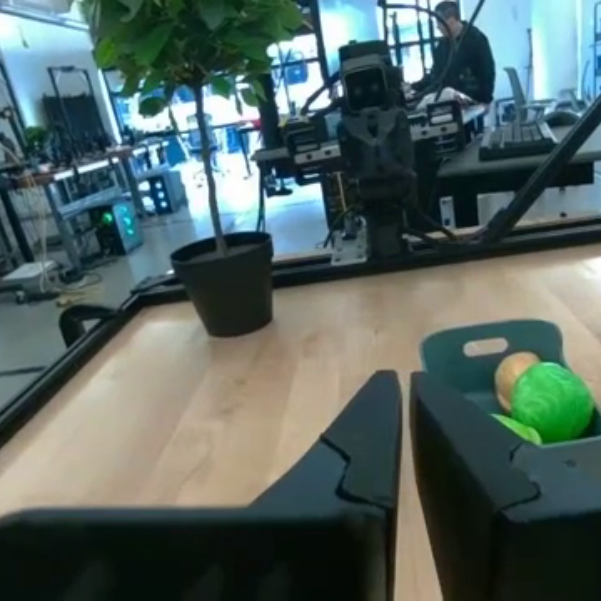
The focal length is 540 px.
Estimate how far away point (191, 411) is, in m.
0.48
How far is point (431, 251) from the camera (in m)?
0.78
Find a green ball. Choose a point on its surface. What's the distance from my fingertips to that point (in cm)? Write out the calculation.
Where the fingertips would meet: at (408, 400), depth: about 11.0 cm
Green ball: at (551, 394), depth: about 33.2 cm
Ahead = object depth - fingertip depth = 33.2 - 11.0 = 22.2 cm
Right of the fingertips: about 10.9 cm
Down from the fingertips: about 3.6 cm
Straight-line distance = sqrt(ahead^2 + right^2 + down^2) = sqrt(22.2^2 + 10.9^2 + 3.6^2) = 25.0 cm
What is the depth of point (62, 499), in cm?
39.3
